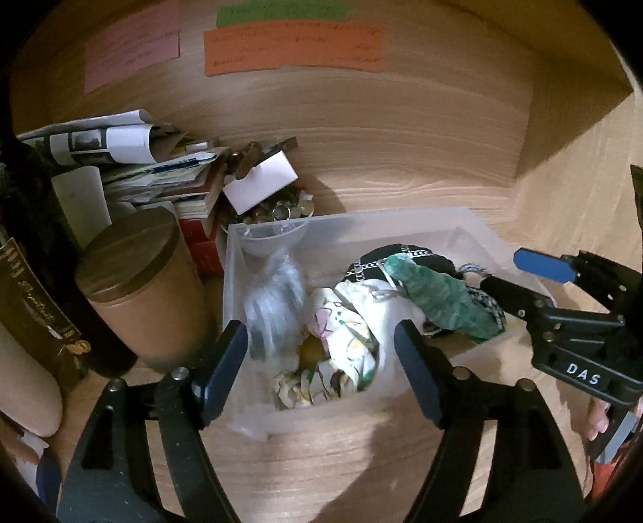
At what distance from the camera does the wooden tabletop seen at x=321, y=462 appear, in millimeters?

It's 128 mm away.

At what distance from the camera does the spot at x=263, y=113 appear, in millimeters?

It's 243 mm away.

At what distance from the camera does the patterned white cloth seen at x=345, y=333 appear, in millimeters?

It's 133 mm away.

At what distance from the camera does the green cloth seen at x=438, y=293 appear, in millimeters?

It's 140 mm away.

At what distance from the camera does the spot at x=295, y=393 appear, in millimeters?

It's 144 mm away.

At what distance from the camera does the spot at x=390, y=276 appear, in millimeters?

It's 144 mm away.

